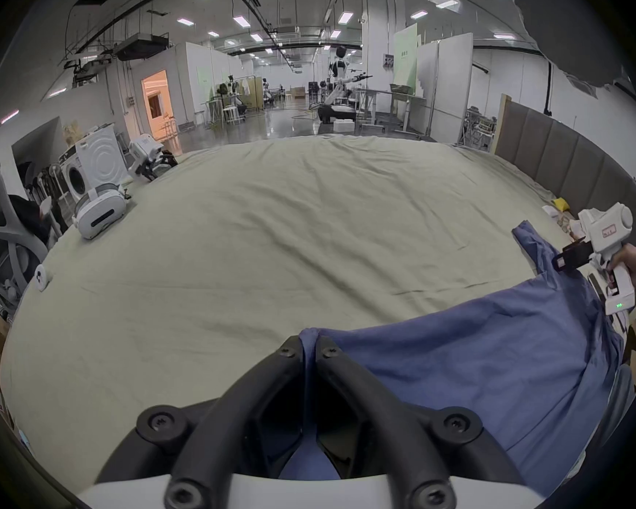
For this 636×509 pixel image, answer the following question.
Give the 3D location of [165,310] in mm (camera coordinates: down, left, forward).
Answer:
(70, 182, 199)

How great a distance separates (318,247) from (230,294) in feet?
0.420

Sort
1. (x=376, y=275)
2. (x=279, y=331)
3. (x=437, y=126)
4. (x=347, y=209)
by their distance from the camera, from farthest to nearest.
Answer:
(x=437, y=126) → (x=347, y=209) → (x=376, y=275) → (x=279, y=331)

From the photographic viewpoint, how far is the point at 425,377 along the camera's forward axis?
0.467ft

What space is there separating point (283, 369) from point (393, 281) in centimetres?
19.0

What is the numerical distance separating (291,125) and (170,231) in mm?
3947

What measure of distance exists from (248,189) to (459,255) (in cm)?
41.4

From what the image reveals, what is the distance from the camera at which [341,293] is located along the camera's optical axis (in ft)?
0.739

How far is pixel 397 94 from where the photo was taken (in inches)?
106.10

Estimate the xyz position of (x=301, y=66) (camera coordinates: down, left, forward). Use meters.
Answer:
(-5.529, 0.430, 4.403)

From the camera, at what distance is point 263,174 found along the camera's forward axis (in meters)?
0.466

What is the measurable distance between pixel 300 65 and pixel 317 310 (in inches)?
276.47

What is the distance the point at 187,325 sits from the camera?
0.620 ft

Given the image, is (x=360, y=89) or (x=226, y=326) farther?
(x=360, y=89)

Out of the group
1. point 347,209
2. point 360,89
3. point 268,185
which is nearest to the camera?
point 347,209

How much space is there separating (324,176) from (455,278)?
341 millimetres

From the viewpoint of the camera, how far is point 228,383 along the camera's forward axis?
0.496 feet

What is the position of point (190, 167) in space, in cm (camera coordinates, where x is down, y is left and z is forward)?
(-29.6, 43.2, 57.3)

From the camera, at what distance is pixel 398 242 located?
11.34 inches

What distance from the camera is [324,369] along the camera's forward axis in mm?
79

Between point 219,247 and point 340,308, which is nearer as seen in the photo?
point 340,308

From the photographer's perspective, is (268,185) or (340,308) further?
(268,185)

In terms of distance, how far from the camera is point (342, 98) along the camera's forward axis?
3216 millimetres
